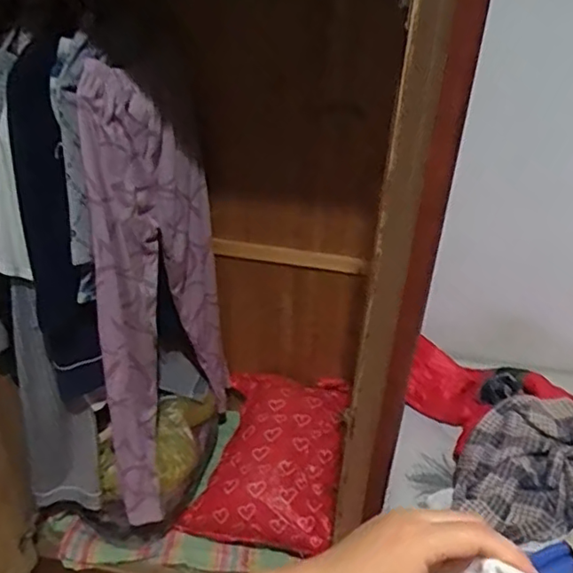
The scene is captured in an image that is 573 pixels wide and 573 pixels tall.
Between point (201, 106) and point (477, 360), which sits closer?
point (201, 106)

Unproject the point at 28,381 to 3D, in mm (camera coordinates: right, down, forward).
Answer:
(-521, 193, 1198)

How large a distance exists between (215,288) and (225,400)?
1.257ft

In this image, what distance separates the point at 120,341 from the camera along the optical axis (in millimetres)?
1135

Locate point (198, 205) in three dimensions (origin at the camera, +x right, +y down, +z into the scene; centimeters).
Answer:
(-19.2, -17.7, 128.9)

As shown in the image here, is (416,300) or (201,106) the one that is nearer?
(416,300)

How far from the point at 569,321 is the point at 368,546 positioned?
1.246 metres

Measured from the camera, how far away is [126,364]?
1.172 meters

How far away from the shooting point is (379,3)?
127.1 cm

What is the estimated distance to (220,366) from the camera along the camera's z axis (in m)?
1.598

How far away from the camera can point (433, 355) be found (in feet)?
4.175

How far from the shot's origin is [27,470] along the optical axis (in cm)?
129.9

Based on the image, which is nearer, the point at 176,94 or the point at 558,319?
the point at 176,94

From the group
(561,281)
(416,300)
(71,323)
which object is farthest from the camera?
(561,281)

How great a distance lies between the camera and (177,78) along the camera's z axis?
42.24 inches

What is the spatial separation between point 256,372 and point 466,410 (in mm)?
573

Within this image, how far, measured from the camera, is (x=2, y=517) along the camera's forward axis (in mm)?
1280

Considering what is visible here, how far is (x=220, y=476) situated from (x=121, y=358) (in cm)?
49.9

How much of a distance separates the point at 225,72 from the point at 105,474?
91.6 centimetres

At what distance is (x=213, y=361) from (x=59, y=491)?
47.0 centimetres

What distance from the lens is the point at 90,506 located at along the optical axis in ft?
4.470

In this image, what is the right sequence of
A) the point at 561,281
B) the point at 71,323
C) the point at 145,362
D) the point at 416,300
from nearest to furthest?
the point at 416,300
the point at 71,323
the point at 145,362
the point at 561,281

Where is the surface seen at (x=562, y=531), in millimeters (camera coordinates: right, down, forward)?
(477, 423, 1022)
